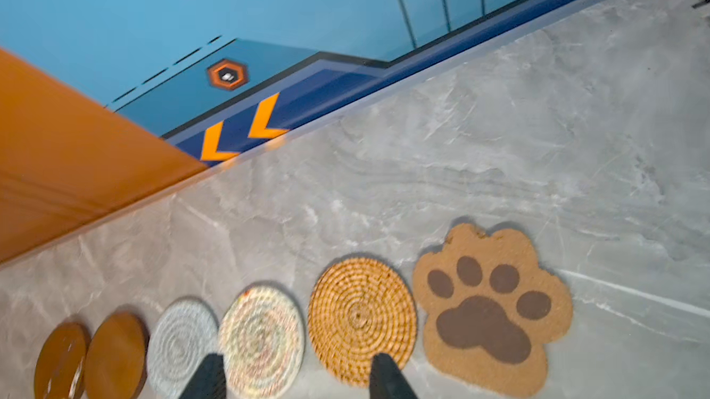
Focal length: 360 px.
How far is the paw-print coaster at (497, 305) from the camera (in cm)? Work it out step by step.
Actual size ≈ 12.3 cm
Edges: (460, 378), (518, 231)
Size in the image = √((518 - 460)² + (378 - 231)²) = 158 px
Depth = focal length · actual size / size in the image = 360 · 12.3 / 158 = 28.0 cm
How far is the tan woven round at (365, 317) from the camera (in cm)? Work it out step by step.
Actual size ≈ 10.6 cm
Edges: (313, 345), (410, 293)
Size in the image = √((410 - 313)² + (345 - 293)²) = 110 px
Depth = focal length · actual size / size in the image = 360 · 10.6 / 110 = 34.7 cm
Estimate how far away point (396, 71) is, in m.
0.426
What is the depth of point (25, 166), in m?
0.467
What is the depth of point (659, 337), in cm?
25.0
